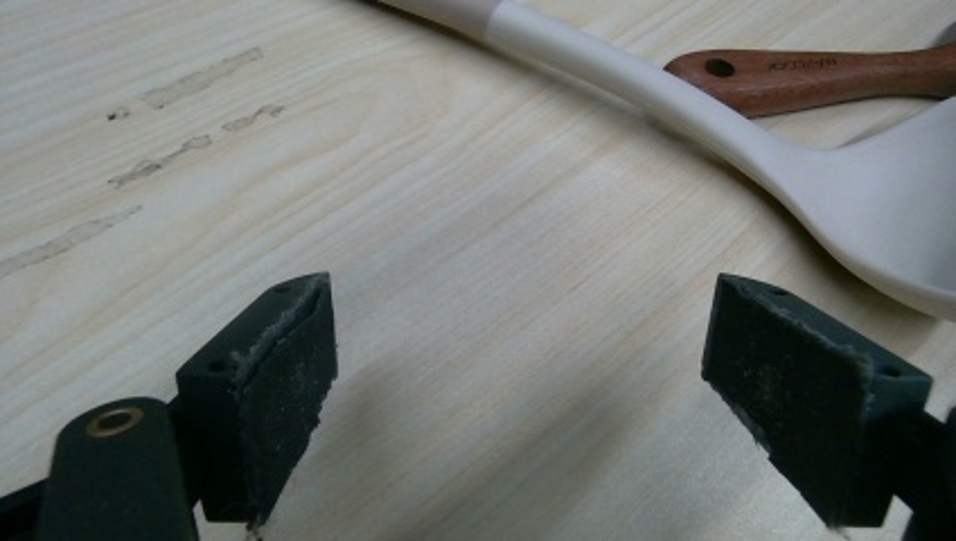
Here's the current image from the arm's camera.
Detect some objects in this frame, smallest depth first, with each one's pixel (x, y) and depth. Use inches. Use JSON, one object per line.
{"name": "white ladle", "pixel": [882, 206], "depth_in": 5.9}
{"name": "brown wooden handle utensil", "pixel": [754, 84], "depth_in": 6.1}

